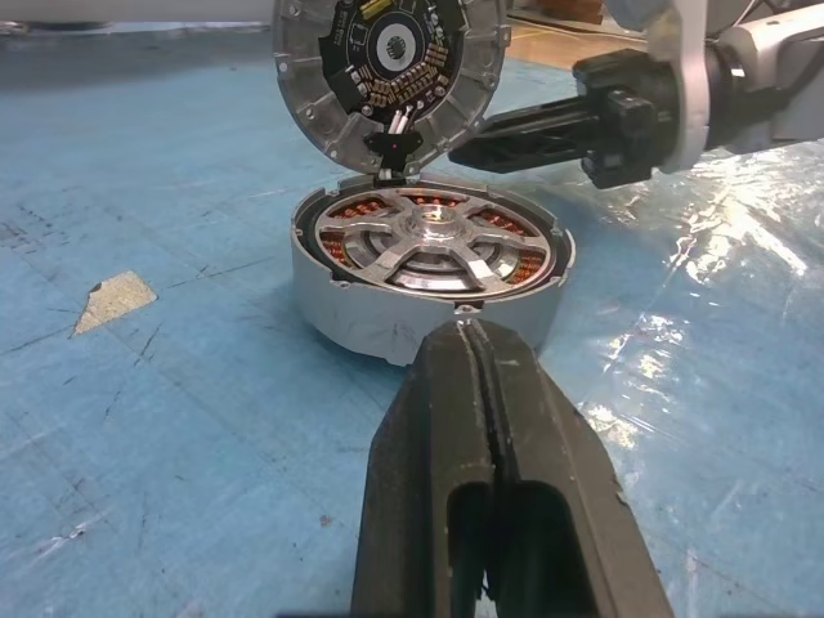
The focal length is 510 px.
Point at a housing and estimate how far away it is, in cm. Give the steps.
Position in the image: (337, 305)
Endpoints: (293, 275), (570, 271)
Span in the image = sqrt((570 - 293)**2 + (275 - 271)**2) = 277 px
Physical span ~ 8.5 cm
Distance = focal length * physical span / span in the image = 510 * 8.5 / 277 = 15.6 cm
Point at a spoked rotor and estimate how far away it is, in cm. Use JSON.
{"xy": [431, 243], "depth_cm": 15.9}
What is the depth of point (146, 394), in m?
0.14
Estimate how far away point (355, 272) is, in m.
0.15
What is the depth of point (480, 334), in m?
0.09
